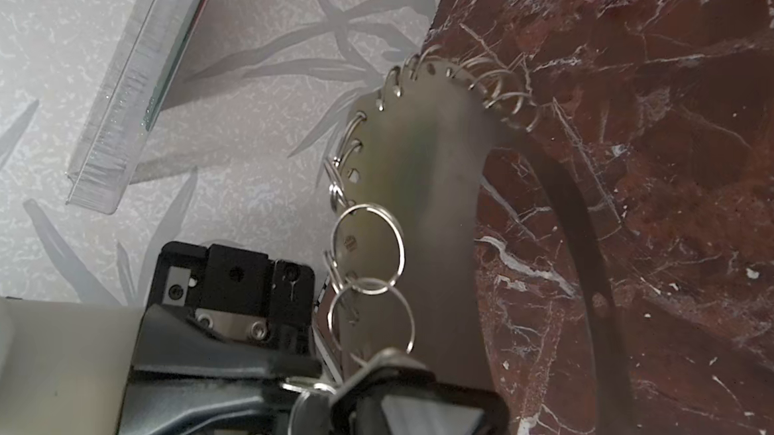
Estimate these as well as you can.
Input: Sideways, where's the whitish key tag at (431,422) compared to the fingertips?
Output: right 2.2 centimeters
Input: What is the distance between the camera and the whitish key tag at (431,422)?
Output: 9.5 centimeters
